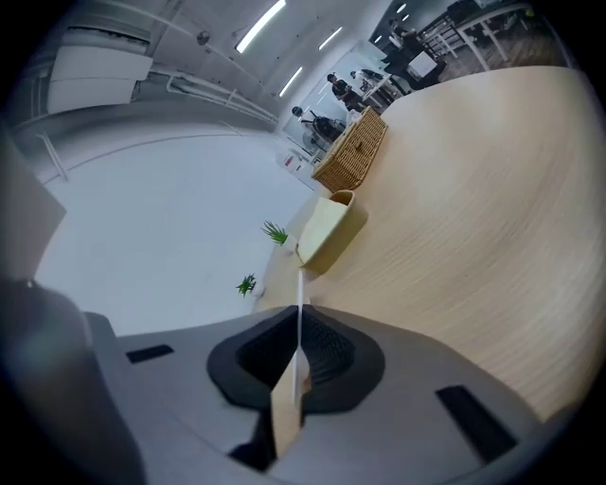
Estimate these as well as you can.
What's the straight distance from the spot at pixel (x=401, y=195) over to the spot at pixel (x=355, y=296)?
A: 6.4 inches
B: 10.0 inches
A
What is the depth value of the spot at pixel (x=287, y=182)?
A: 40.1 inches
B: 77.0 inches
B
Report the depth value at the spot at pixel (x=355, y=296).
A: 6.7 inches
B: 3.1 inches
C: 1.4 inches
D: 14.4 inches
A
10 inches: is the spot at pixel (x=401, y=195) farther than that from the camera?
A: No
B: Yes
A
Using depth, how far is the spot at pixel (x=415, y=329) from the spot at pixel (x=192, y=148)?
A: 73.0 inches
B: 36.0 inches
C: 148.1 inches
A
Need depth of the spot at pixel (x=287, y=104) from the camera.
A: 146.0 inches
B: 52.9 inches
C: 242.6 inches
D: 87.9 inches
A
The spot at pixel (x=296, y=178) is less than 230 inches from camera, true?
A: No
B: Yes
B
